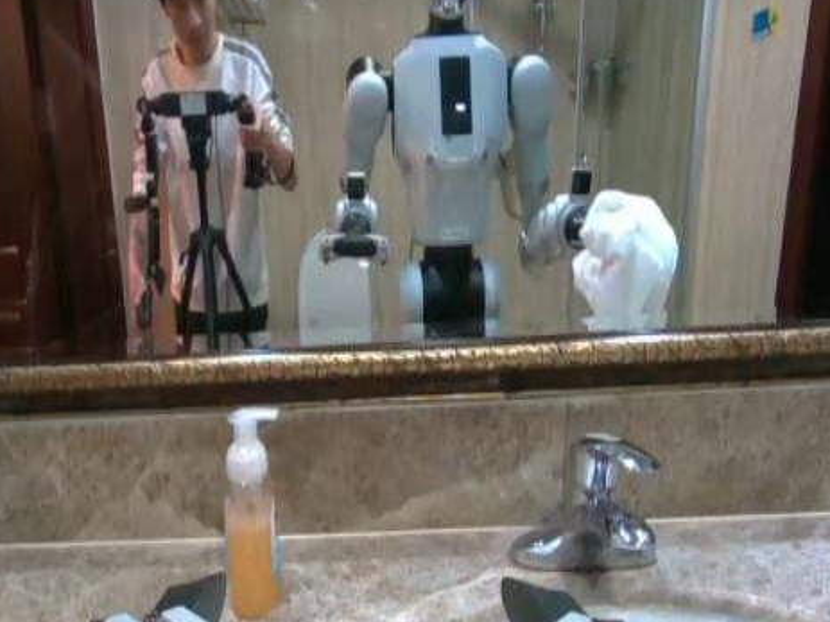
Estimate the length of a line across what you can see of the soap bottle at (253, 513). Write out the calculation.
Physical size ≈ 4.9 cm
Opposite edges: (224, 514), (273, 513)
Size in the image = √((273 − 224)² + (514 − 513)²) = 49 px
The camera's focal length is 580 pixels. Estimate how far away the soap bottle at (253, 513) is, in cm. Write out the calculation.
Depth = focal length × physical size / size in the image = 580 × 4.9 / 49 = 58.0 cm
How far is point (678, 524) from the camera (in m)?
0.695
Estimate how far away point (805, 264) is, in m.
1.727
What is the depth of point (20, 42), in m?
1.802
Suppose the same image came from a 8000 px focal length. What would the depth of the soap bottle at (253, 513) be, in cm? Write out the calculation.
Depth = focal length × physical size / size in the image = 8000 × 4.9 / 49 = 800.0 cm
